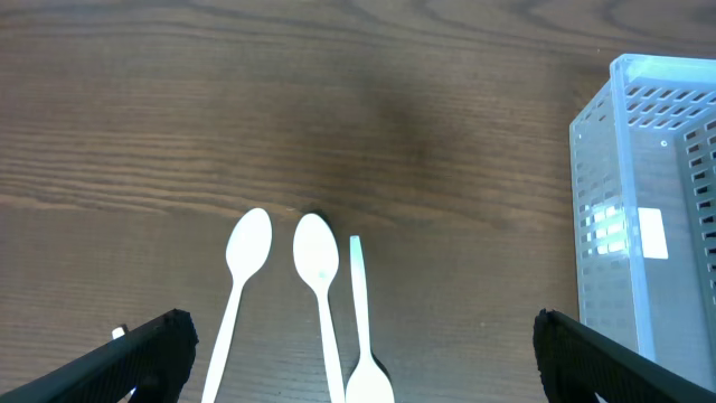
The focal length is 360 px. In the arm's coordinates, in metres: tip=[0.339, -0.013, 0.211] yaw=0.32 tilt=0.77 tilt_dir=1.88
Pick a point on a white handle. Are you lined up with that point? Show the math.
White handle: pixel (333, 374)
Going straight down, the gripper lands at: (357, 322)
Gap right in the picture ~ -0.019 m
Gap up in the picture ~ -0.040 m
Picture right, in the arm's axes = (cos(yaw), sin(yaw)) = (cos(0.32), sin(0.32)) = (0.949, 0.315)
Picture up, in the arm's axes = (-sin(yaw), cos(yaw)) = (-0.315, 0.949)
Move = gap right * picture right + gap up * picture up = -0.019 * (0.949, 0.315) + (-0.040) * (-0.315, 0.949) = (-0.005, -0.044) m
New position = tip + move = (0.339, -0.013) + (-0.005, -0.044) = (0.334, -0.057) m
Length of the move = sqrt((-0.005)**2 + (-0.044)**2) = 0.044 m
Lined up (within 0.02 m)? 0.044 >= 0.02, so no
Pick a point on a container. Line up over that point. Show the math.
Container: pixel (642, 130)
Going straight down, the gripper lands at: (357, 322)
Gap right in the picture ~ 0.273 m
Gap up in the picture ~ 0.175 m
Picture right, in the arm's axes = (cos(yaw), sin(yaw)) = (cos(0.32), sin(0.32)) = (0.949, 0.315)
Picture up, in the arm's axes = (-sin(yaw), cos(yaw)) = (-0.315, 0.949)
Move = gap right * picture right + gap up * picture up = 0.273 * (0.949, 0.315) + 0.175 * (-0.315, 0.949) = (0.204, 0.252) m
New position = tip + move = (0.339, -0.013) + (0.204, 0.252) = (0.543, 0.239) m
Length of the move = sqrt(0.204**2 + 0.252**2) = 0.324 m
Lined up already (within 0.02 m)? 0.324 >= 0.02, so no
